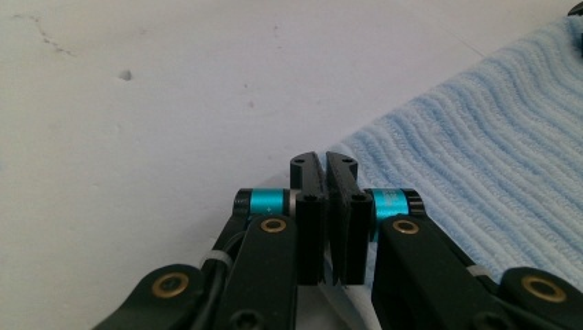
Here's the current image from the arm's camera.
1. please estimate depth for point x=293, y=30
17.4cm
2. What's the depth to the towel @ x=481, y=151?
12.6cm
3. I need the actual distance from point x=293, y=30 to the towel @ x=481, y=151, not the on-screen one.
11.8cm
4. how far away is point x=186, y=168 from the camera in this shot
11.5cm
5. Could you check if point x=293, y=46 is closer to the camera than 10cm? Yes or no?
no
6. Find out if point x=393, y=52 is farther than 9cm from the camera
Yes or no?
yes
